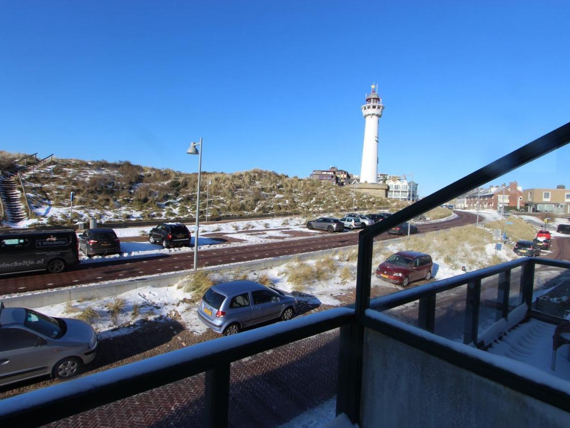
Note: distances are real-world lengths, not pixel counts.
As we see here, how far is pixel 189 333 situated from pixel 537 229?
8666 millimetres

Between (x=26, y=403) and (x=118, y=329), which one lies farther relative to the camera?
(x=118, y=329)

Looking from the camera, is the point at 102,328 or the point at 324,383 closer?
the point at 324,383

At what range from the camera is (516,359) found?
2.28 metres

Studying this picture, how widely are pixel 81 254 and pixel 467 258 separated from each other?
838 inches

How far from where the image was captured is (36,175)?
1496 inches

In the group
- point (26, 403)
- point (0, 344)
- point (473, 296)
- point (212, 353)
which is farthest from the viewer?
point (0, 344)

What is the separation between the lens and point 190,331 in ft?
30.4

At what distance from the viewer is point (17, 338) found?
621 centimetres

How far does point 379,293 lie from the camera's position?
2.51m

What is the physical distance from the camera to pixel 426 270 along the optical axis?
3.04 meters

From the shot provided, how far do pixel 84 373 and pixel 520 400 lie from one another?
26.6 feet

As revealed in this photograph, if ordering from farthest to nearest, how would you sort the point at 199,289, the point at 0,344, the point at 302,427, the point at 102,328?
the point at 199,289, the point at 102,328, the point at 0,344, the point at 302,427

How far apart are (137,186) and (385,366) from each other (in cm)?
4595

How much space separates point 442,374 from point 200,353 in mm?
1446

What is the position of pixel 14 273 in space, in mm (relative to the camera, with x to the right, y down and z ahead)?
(-11968, 2644, 14293)

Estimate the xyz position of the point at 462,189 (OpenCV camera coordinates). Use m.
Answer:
(1.06, -0.14, 1.94)

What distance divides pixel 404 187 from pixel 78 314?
483 inches

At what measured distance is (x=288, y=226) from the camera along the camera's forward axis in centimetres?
3666

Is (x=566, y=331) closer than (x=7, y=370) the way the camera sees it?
Yes

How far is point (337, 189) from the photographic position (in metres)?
62.5

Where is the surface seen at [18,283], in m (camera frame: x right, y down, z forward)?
(-10.68, 2.77, 12.92)

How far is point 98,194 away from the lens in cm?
3784
